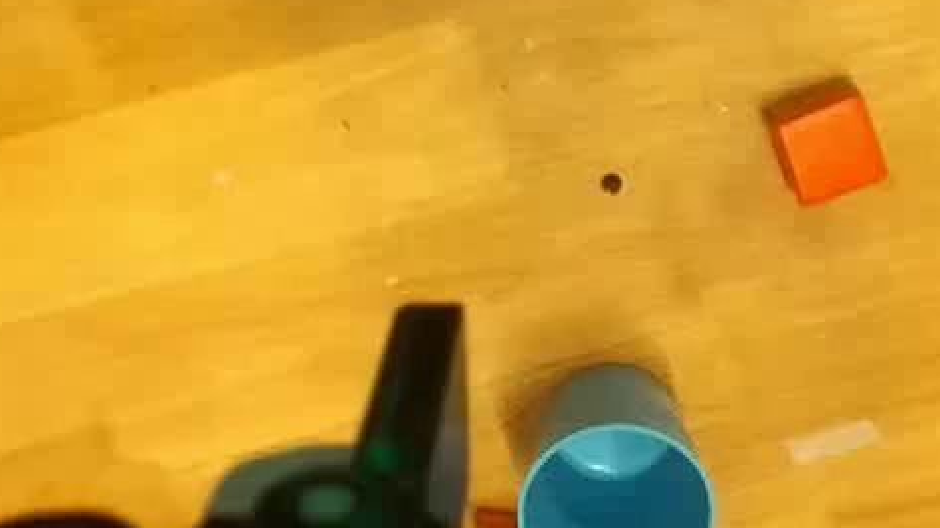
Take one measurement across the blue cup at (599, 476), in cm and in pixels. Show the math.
Physical size ~ 8.1 cm
Opposite edges: (531, 464), (714, 496)
Size in the image = sqrt((714 - 531)**2 + (496 - 464)**2) = 186 px
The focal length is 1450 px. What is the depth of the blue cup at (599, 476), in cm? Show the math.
Distance = focal length * physical size / size in the image = 1450 * 8.1 / 186 = 63.1 cm
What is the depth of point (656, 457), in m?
0.64
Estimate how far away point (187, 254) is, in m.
0.61
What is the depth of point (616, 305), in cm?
62.0
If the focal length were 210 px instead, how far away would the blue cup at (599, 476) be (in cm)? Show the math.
Distance = focal length * physical size / size in the image = 210 * 8.1 / 186 = 9.1 cm
